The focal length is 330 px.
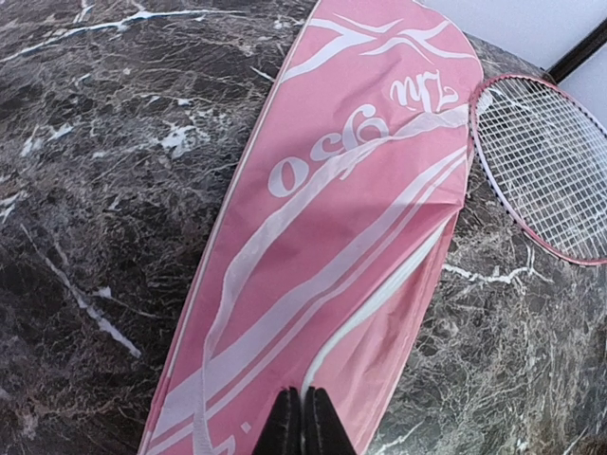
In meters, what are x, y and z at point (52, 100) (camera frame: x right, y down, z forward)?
(-0.190, -0.100, 0.192)

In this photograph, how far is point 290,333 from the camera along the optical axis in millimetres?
177

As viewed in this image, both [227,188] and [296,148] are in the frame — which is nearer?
[227,188]

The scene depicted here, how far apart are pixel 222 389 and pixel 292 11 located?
1.145 feet

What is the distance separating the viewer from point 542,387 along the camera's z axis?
222 mm

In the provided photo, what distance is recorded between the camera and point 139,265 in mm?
175

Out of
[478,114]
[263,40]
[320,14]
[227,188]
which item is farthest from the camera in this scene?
[478,114]

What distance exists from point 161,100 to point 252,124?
7.2 centimetres

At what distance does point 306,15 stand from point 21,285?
1.159 ft

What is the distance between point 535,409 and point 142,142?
398 millimetres

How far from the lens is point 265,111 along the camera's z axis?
23.4cm

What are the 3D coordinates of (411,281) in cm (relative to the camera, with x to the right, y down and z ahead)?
(7.8, 3.5, 20.9)

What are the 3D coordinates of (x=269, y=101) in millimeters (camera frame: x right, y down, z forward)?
(-20, -98, 238)

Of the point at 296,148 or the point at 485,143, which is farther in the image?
the point at 485,143

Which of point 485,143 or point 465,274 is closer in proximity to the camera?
point 465,274

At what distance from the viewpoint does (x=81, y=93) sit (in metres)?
0.200

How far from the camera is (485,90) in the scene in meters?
0.342

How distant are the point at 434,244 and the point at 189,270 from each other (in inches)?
6.78

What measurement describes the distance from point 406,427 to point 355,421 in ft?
0.142

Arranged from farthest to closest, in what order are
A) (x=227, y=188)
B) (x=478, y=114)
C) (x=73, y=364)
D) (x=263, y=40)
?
(x=478, y=114) > (x=263, y=40) > (x=227, y=188) > (x=73, y=364)

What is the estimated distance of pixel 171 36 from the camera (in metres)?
0.241

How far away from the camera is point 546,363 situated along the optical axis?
232mm

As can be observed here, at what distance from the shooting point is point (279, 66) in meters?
0.258
